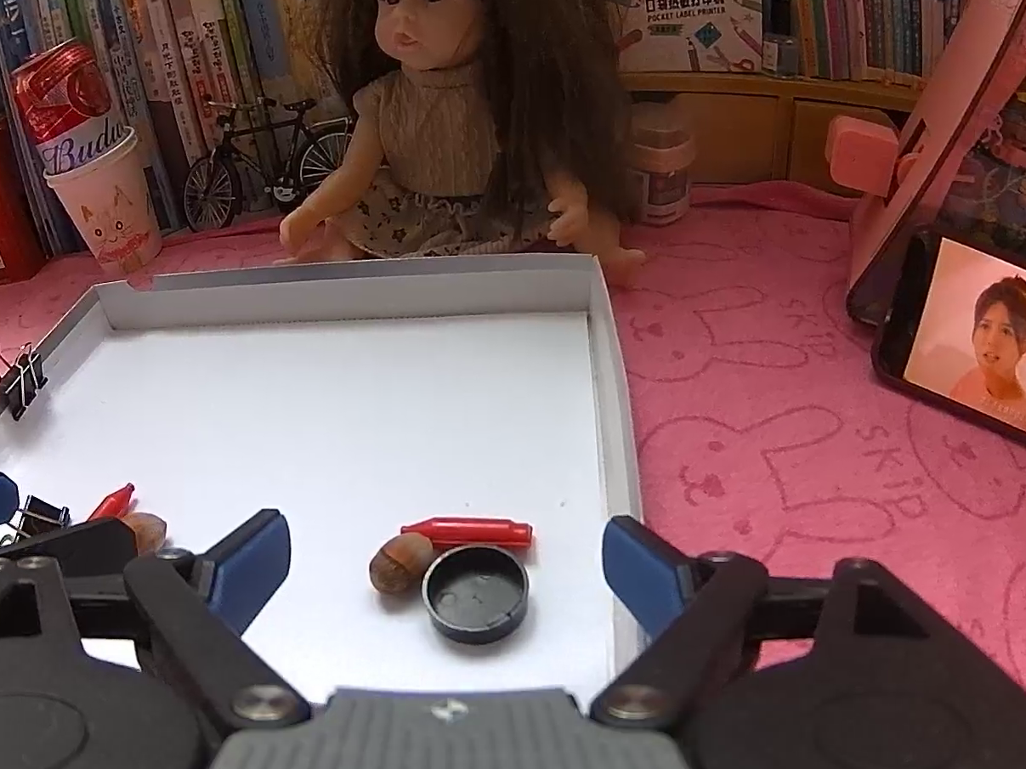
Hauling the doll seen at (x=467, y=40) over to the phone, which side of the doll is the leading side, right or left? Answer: Right.
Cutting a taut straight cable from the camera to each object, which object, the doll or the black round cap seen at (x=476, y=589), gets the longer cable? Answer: The doll.
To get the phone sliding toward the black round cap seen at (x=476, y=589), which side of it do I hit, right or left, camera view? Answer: Right.
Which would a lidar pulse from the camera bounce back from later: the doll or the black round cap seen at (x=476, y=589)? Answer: The doll.
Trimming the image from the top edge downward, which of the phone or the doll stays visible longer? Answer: The phone.
